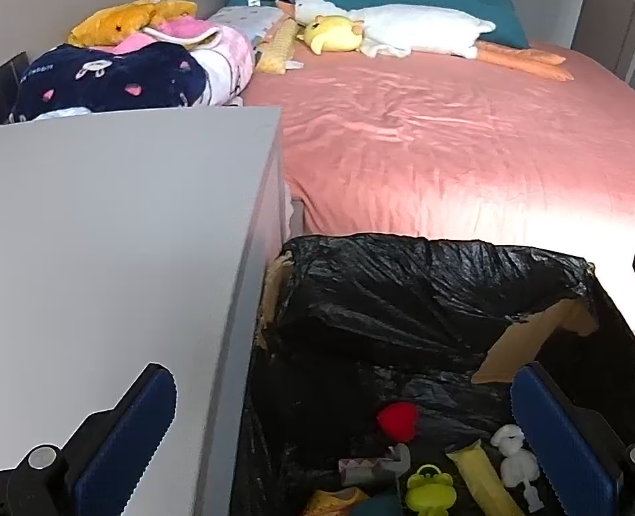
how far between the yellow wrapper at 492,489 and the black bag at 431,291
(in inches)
approx 9.2 inches
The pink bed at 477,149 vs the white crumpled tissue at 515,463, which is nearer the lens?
The white crumpled tissue, it seems.
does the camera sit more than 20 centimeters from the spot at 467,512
yes
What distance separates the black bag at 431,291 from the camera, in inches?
About 15.2 inches from the camera.
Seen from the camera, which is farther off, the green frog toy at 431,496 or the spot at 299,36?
The spot at 299,36 lies farther out.
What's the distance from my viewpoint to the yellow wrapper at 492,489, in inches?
Estimated at 14.6 inches.
